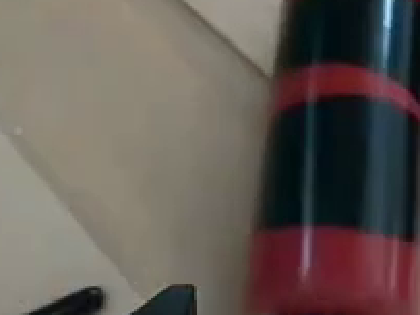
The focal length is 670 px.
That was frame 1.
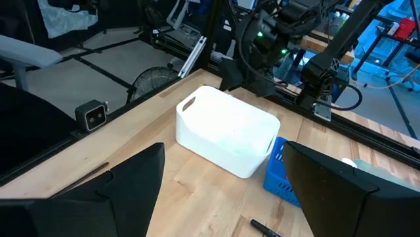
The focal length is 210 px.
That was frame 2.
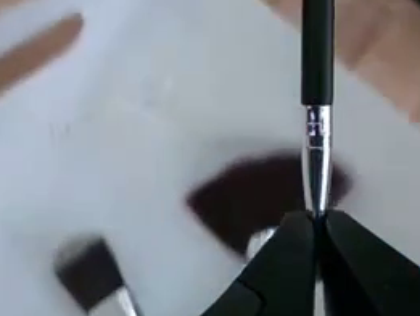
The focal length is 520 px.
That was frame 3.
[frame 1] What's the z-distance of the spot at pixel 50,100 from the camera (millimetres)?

Around 167 millimeters

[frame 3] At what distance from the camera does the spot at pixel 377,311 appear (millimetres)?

Around 66 millimeters

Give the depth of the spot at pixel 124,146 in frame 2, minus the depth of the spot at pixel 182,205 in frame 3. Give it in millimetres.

197 millimeters

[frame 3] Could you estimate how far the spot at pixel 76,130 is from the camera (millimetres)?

Around 215 millimeters

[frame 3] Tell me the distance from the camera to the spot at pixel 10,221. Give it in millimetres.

Around 193 millimeters

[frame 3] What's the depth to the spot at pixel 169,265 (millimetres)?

Around 204 millimeters

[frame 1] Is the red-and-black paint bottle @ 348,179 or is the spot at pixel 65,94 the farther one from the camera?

The spot at pixel 65,94

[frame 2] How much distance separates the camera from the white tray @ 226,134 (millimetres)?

Around 504 millimeters

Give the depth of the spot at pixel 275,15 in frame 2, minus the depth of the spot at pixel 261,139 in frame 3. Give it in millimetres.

248 millimeters

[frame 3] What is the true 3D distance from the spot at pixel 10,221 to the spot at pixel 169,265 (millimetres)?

Around 58 millimeters

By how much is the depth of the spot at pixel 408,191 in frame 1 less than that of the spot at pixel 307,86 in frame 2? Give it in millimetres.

494 millimeters

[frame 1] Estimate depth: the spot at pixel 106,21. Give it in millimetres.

Around 174 millimeters

